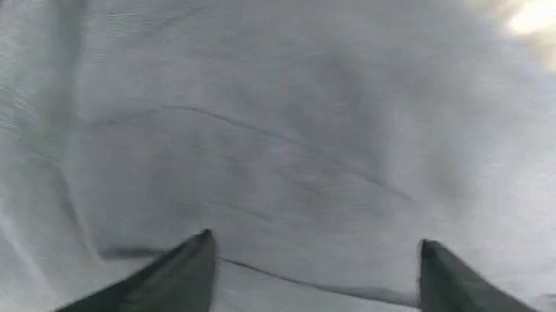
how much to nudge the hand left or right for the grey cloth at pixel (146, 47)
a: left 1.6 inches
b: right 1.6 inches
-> a
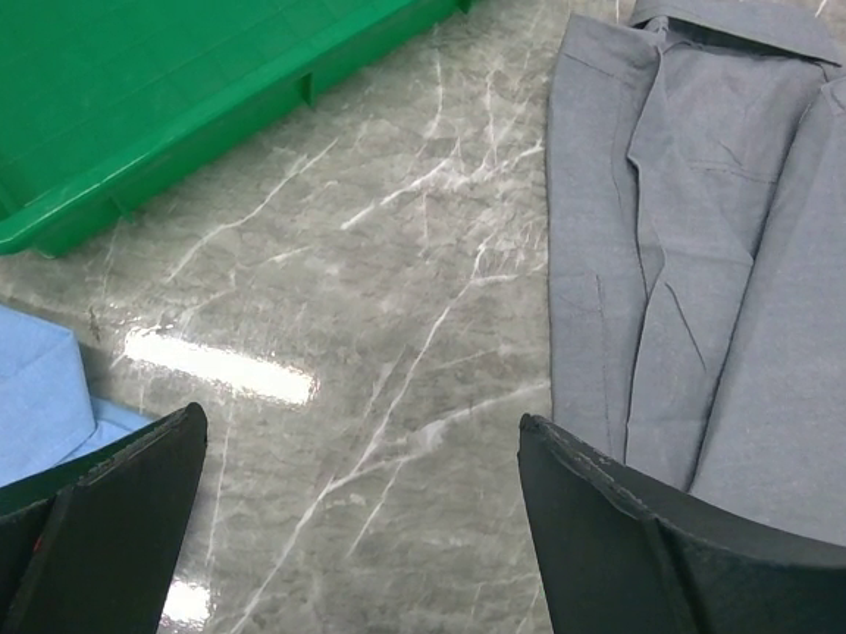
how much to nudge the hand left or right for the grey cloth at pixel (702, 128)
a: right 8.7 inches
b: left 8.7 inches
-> a
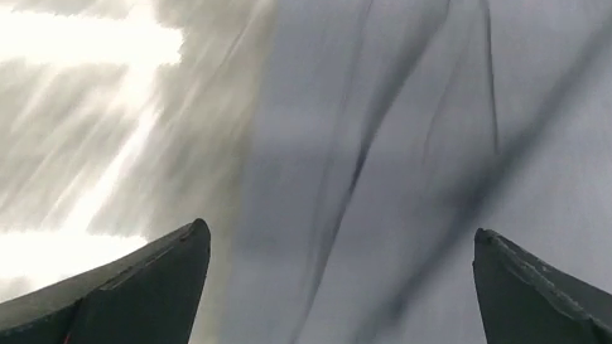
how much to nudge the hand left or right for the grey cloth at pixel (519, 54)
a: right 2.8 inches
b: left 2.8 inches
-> a
